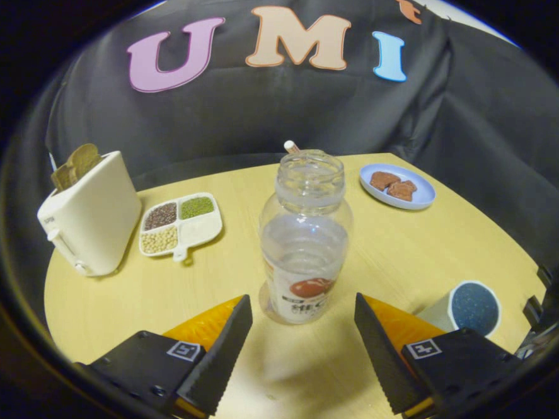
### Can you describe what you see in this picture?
A clear bottle stands between my gripper's two fingers on a pale wooden table, with a white toaster-shaped holder, a divided dish of grains and beans, a small plate of brown food and a cup around it, and a dark cloth with colourful letters behind.

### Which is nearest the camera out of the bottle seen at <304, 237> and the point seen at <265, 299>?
The bottle, I think.

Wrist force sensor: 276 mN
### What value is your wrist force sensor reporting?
It is reporting 276 mN.

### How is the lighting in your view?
The table is brightly and fairly evenly lit, while the edges of the view are dark.

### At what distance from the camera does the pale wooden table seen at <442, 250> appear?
The camera is 268 mm from the pale wooden table seen at <442, 250>.

